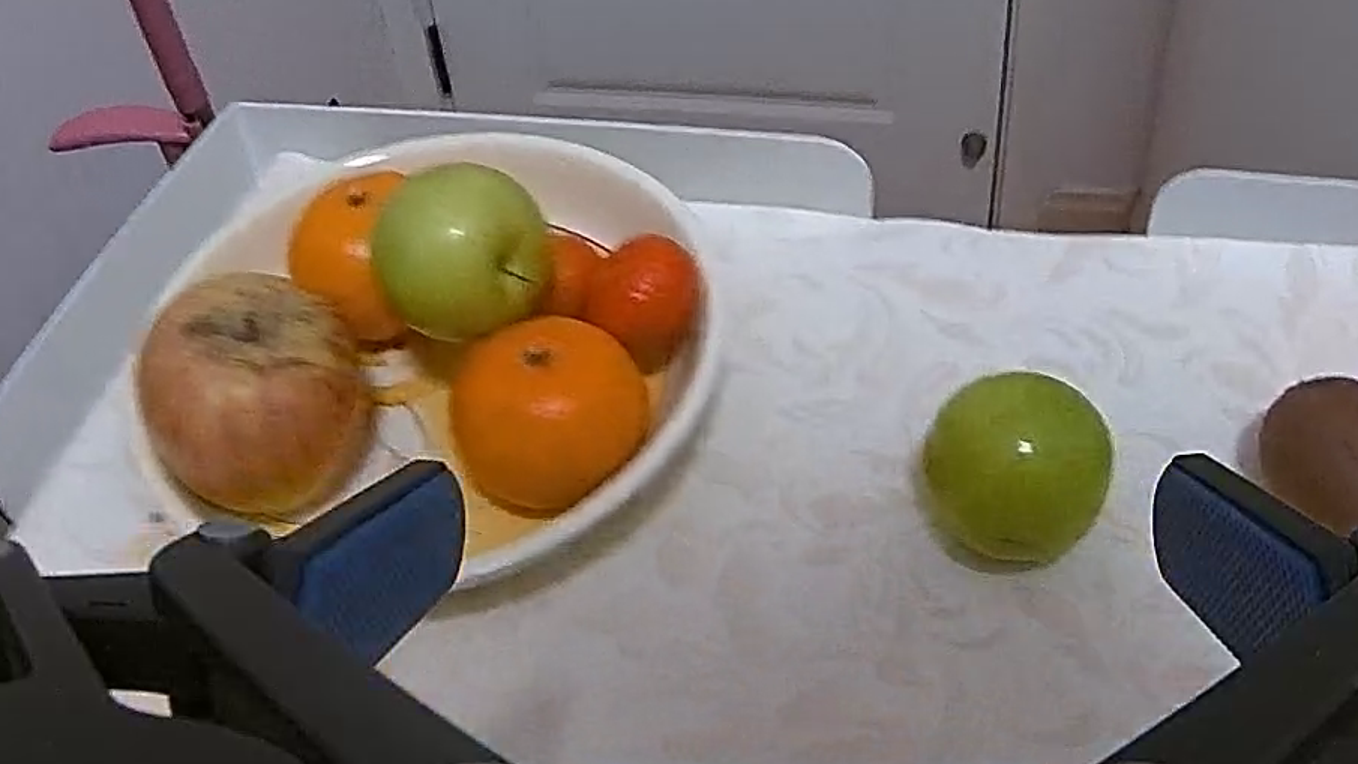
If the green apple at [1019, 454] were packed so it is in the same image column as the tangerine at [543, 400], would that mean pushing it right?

No

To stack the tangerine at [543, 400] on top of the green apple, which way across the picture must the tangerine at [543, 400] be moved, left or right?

Right

